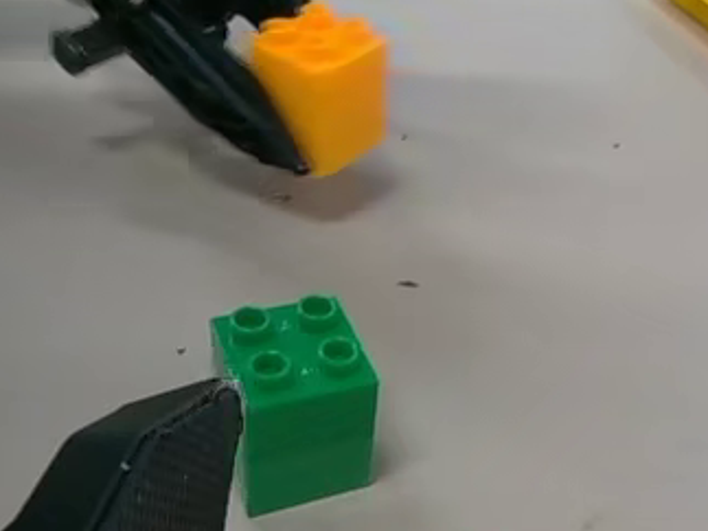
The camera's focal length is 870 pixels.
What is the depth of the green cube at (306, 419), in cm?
20.5
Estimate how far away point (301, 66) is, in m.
0.255
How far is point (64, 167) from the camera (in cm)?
28.9
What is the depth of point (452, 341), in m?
0.254
